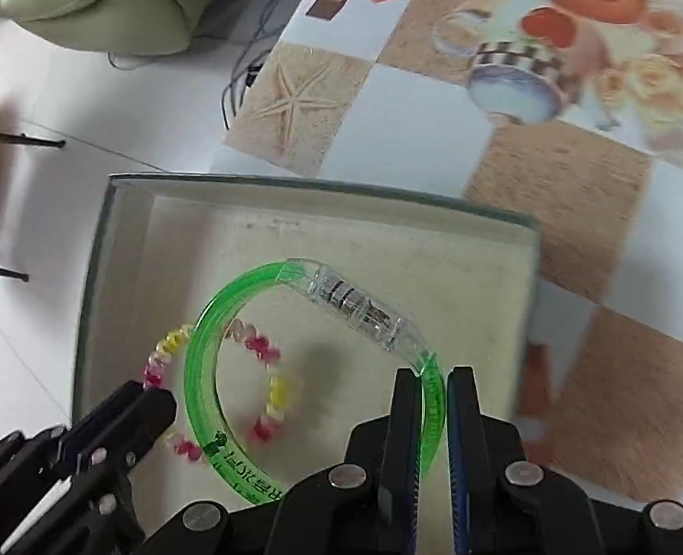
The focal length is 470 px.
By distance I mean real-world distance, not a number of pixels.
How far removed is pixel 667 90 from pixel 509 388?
0.141 meters

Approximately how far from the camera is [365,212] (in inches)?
7.50

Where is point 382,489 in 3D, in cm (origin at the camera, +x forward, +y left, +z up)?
(7.5, -0.6, -3.6)

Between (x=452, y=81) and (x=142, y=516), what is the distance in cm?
28.6

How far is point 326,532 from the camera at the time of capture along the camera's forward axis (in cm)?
6.4

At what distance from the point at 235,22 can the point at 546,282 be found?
3.694 ft

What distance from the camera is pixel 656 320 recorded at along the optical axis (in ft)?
0.483

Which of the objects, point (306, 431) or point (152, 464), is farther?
point (152, 464)

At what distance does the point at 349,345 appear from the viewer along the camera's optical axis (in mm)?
192

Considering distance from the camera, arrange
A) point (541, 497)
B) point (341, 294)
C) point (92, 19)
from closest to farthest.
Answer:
point (541, 497), point (341, 294), point (92, 19)

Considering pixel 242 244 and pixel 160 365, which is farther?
pixel 242 244

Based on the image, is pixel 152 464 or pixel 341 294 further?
pixel 152 464

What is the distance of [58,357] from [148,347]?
1.249m

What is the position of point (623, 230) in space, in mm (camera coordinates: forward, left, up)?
(156, -106, 18)

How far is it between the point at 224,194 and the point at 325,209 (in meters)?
0.050

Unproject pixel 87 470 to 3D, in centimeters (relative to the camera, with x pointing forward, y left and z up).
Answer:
(14.7, 9.7, -7.0)

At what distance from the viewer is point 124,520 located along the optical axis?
0.129 meters

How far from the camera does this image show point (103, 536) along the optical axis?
118 mm

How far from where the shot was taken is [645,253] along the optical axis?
0.151 metres

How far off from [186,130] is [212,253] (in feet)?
3.095

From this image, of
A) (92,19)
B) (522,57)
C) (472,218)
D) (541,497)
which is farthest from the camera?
(92,19)

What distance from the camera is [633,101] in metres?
0.157

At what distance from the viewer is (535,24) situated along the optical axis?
0.178 meters
